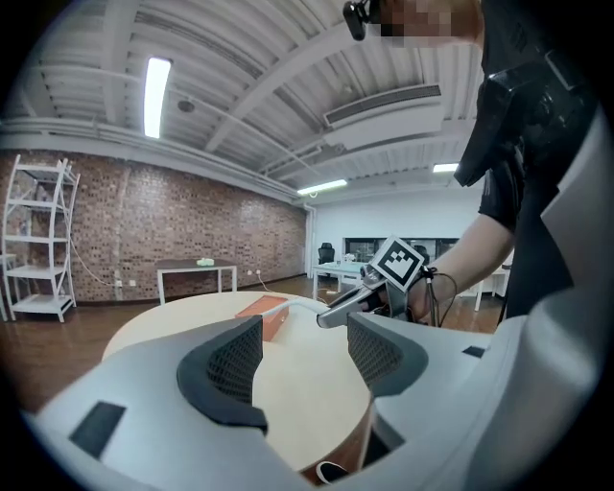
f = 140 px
Input: What's the range from the camera to the point at <224, 273>?
Output: 2.87 metres
Input: How much larger is the depth of the point at <269, 184> than that of the point at <398, 123>?
Output: 2.06 metres
Input: Ranking the point at <287, 145> and the point at <174, 249> by distance from the camera, which comes out farther?
Output: The point at <287, 145>
Input: In this image, is the point at <282, 126> over 3 metres away from the camera?
Output: No
Input: Given 0.9 metres, is the point at <187, 258> nearer the camera than that?
Output: No
Input: What is the Euclidean distance between the point at <187, 258> and the point at <282, 126>?
Output: 2.87 metres
